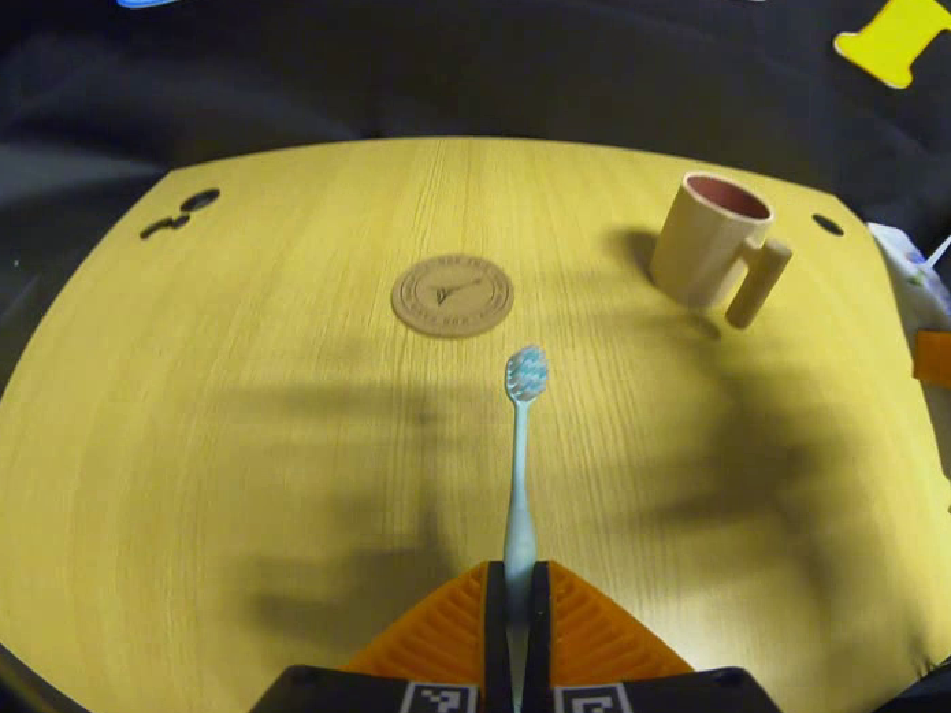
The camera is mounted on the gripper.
**To grasp the round coaster at <453, 289>, what opening width is needed? Tell me briefly.**
Close to 9.1 cm.

**please estimate depth for the toothbrush at <520, 563>
Tell me briefly.**
Roughly 13.4 cm from the viewpoint.

